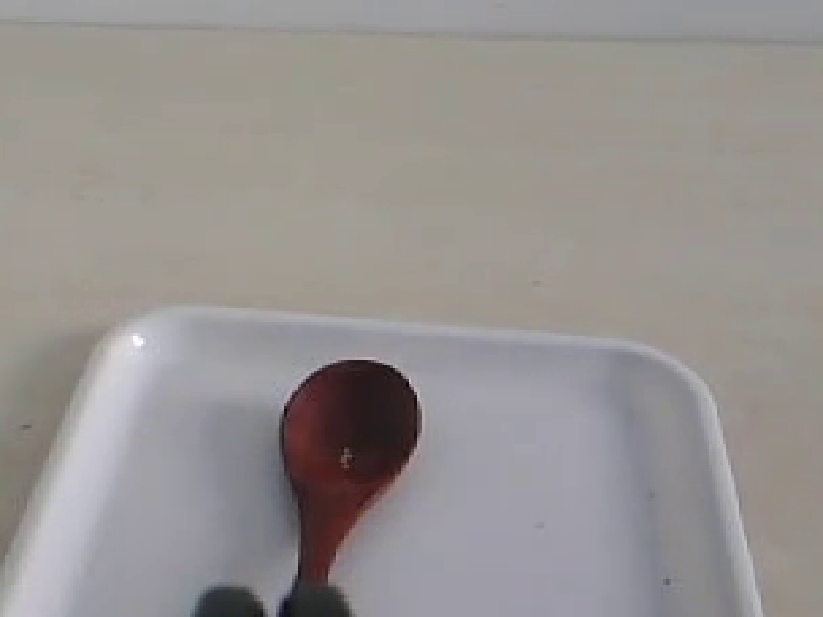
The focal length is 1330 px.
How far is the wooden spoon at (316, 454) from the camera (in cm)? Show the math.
Real size ≈ 3.4 cm
Edge pixels: (282, 431), (378, 497)
Size in pixels = √((378 - 282)² + (497 - 431)²) = 116 px
Depth = focal length · real size / size in pixels = 1330 · 3.4 / 116 = 39.0 cm
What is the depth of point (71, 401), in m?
0.414
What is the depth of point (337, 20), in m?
0.658
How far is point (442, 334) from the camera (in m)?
0.442
